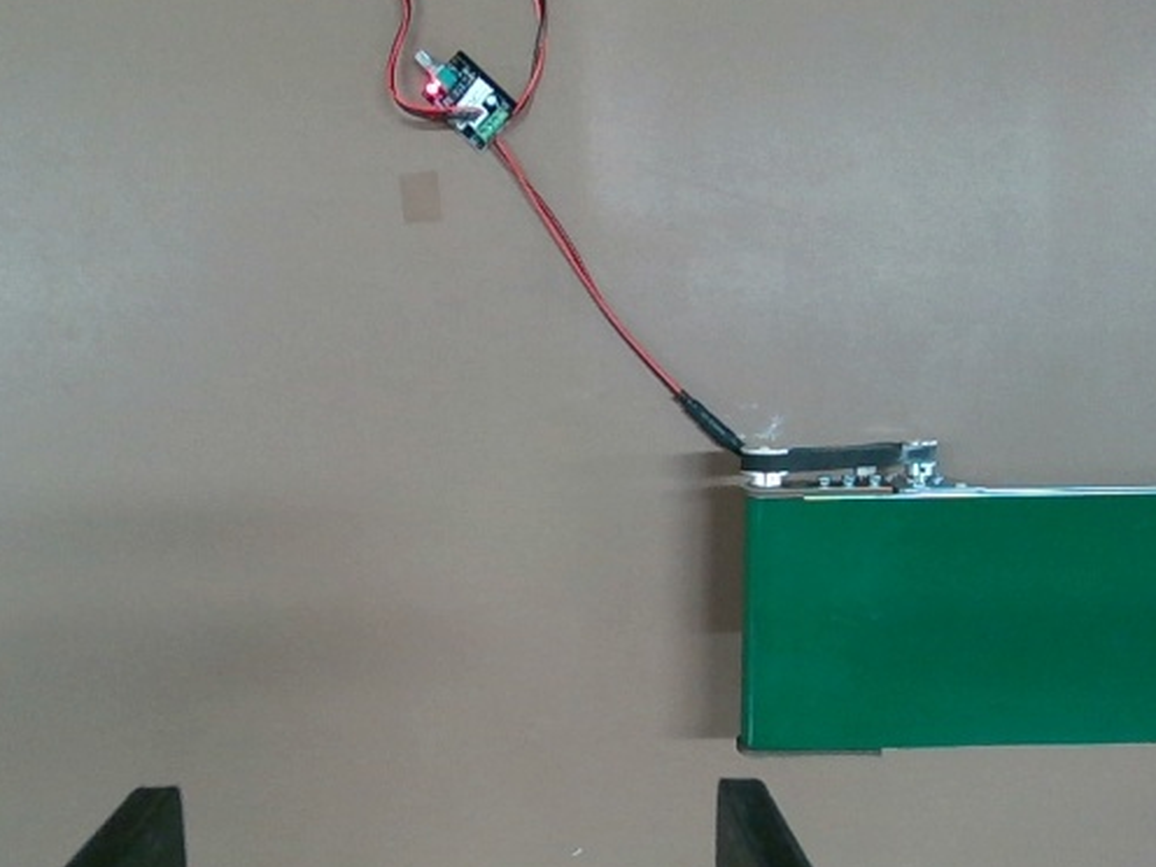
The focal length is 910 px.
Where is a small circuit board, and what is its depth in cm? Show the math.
Position in the image: (455, 85)
Endpoints: (421, 51), (498, 129)
Size in pixels = sqrt((498 - 421)**2 + (129 - 51)**2) = 110 px
Actual size ~ 6.5 cm
Depth = focal length * actual size / size in pixels = 910 * 6.5 / 110 = 53.8 cm
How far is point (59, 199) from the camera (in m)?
0.551
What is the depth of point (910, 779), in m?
0.599
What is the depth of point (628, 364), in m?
0.562
